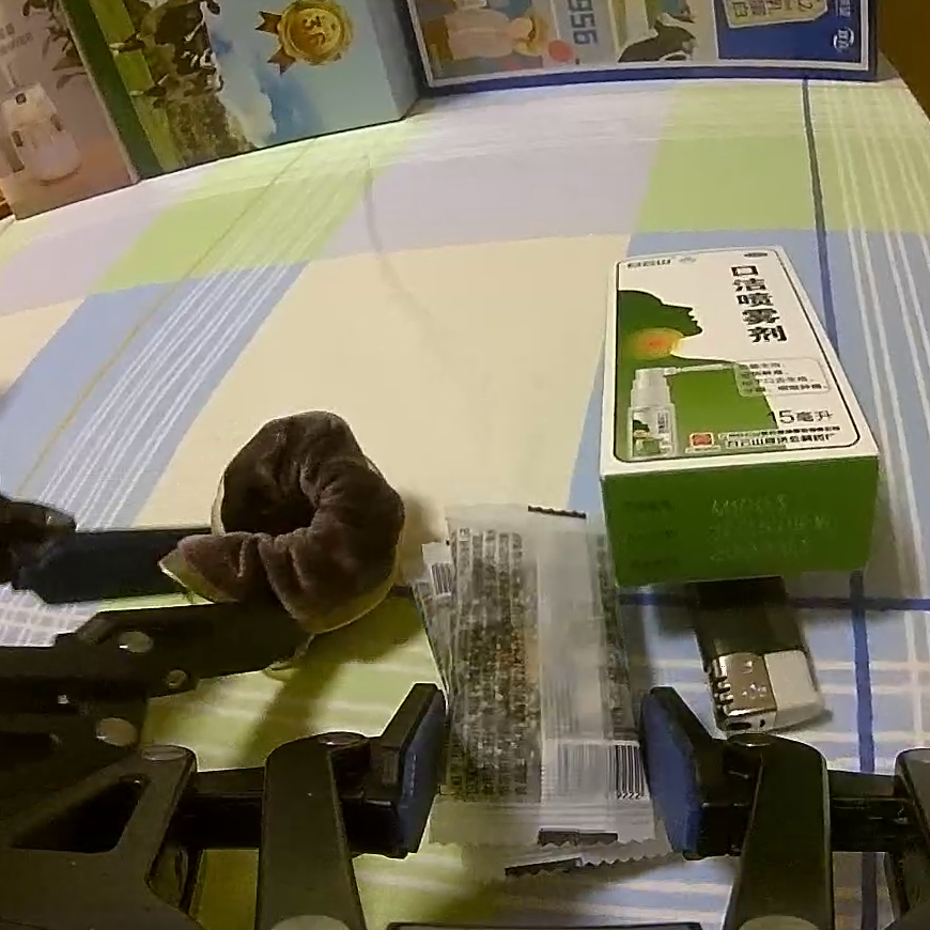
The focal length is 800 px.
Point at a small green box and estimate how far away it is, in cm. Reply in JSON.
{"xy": [738, 456], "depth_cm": 15.2}
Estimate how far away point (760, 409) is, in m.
0.16
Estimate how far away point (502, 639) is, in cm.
14.5
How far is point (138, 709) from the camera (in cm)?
13.5
